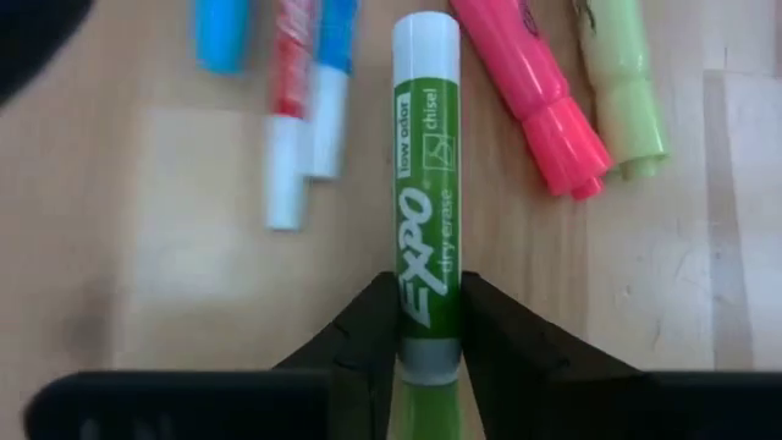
Question: Gripper-frame vertical error to the red marker located at (286, 139)?
1) 0.041 m down 2) 0.041 m up
Answer: 2) 0.041 m up

Question: What move in the plane normal to the approach direction makes the tool tip face the blue-capped marker located at (215, 59) head-on?
1) 0.055 m right and 0.060 m up 2) 0.055 m left and 0.060 m up 3) 0.055 m right and 0.060 m down 4) 0.055 m left and 0.060 m down
Answer: 2) 0.055 m left and 0.060 m up

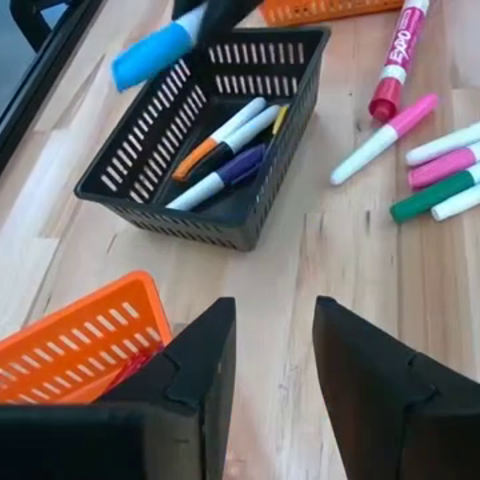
Question: Gripper-frame vertical error to the black basket located at (263, 62)?
1) 0.072 m up 2) 0.072 m down
Answer: 1) 0.072 m up

Question: What move in the plane normal to the approach direction makes the tool tip face the red marker located at (384, 104) head-on?
1) 0.085 m right and 0.045 m down 2) 0.085 m left and 0.045 m up 3) 0.085 m left and 0.045 m down 4) 0.085 m right and 0.045 m up
Answer: 4) 0.085 m right and 0.045 m up

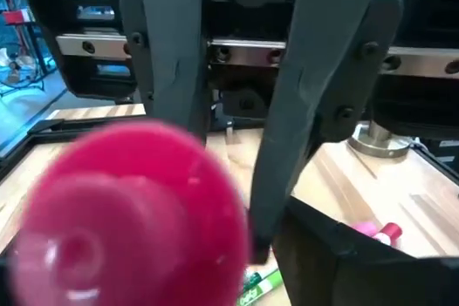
Question: Gripper-frame vertical error to the green marker located at (272, 282)?
1) 0.172 m up 2) 0.172 m down
Answer: 2) 0.172 m down

